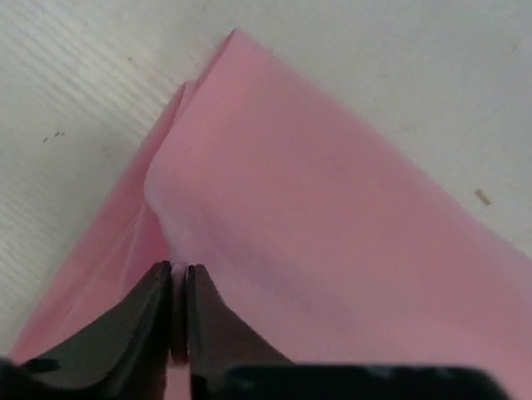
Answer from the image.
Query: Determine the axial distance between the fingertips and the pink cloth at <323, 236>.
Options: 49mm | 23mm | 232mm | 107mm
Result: 49mm
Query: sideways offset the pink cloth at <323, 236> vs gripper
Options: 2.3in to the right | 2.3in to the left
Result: 2.3in to the right
